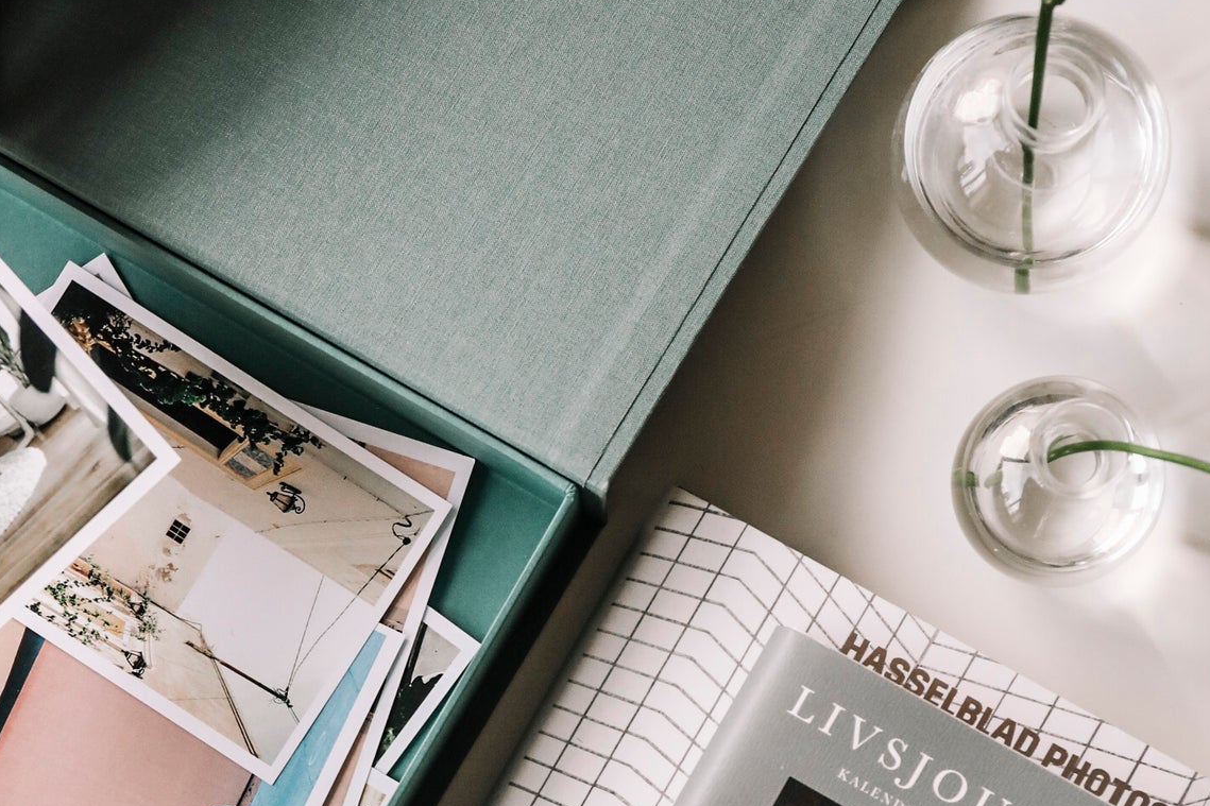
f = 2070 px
[request] How far does the round glass vase at <1025, 160> sit from the point at <418, 59>? Answer in a sentence.
[reply] The Euclidean distance from the point at <418, 59> to the round glass vase at <1025, 160> measures 18.2 cm.
[request] Say the depth of the round glass vase at <1025, 160>. Answer in a sentence.
[reply] Measured from the camera, the round glass vase at <1025, 160> is 61.1 cm away.
[request] Depth reading at the point at <852, 737>? Answer in a sentence.
[reply] The point at <852, 737> has a depth from the camera of 57.0 cm.
[request] Tell me the distance from the viewpoint to the point at <418, 59>. Answer in a sentence.
[reply] In camera coordinates, the point at <418, 59> has a depth of 60.2 cm.
